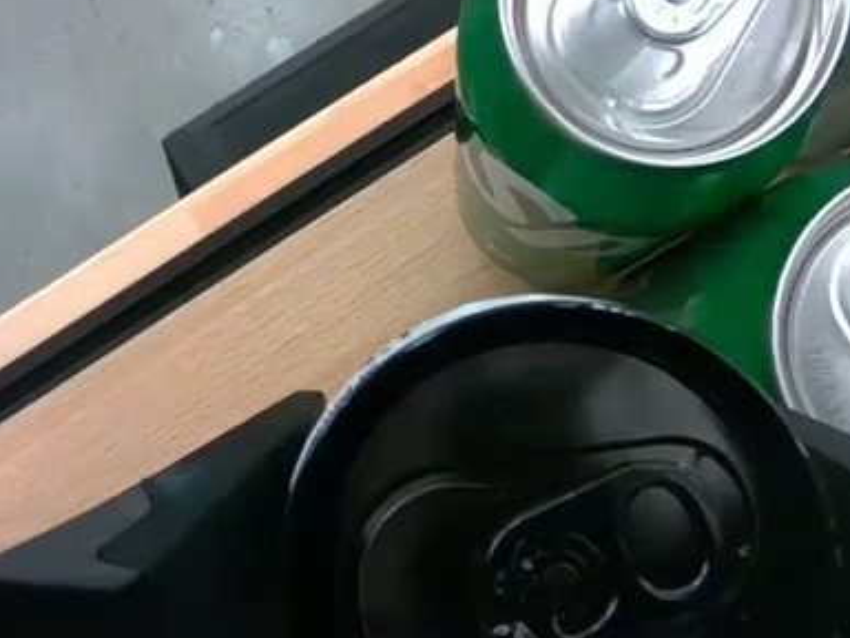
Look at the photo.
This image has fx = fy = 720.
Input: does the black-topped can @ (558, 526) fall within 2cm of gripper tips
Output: no
